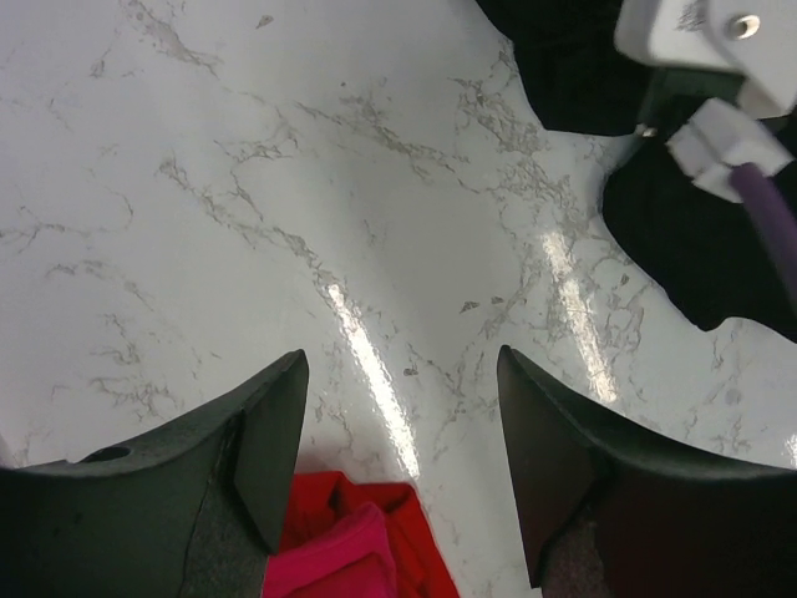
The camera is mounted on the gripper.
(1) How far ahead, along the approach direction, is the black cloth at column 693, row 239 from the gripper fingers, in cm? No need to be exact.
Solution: around 16cm
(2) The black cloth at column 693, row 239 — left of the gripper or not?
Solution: no
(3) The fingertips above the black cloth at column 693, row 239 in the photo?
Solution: no
